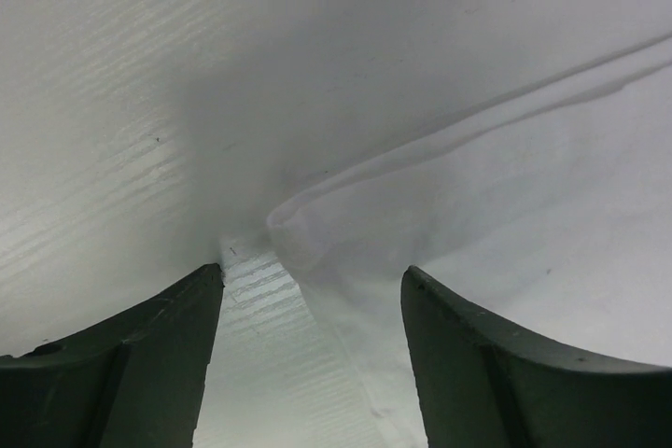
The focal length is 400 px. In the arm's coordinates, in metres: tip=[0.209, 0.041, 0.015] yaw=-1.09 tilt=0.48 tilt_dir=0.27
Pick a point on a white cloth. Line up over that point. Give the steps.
White cloth: at (535, 203)
Spot straight below the gripper: (306, 273)
Offset right in the picture ~ 0.083 m
Offset up in the picture ~ 0.027 m
Picture right, in the arm's axes = (cos(yaw), sin(yaw)) = (cos(-1.09), sin(-1.09)) = (0.462, -0.887)
Picture up, in the arm's axes = (-sin(yaw), cos(yaw)) = (0.887, 0.462)
Move = offset right * picture right + offset up * picture up = 0.083 * (0.462, -0.887) + 0.027 * (0.887, 0.462) = (0.062, -0.061) m
New position = tip + move = (0.209, 0.041) + (0.062, -0.061) = (0.271, -0.020) m
Distance to move = sqrt(0.062**2 + (-0.061)**2) = 0.087 m
Lined up to begin with (within 0.02 m)? 0.087 >= 0.02, so no
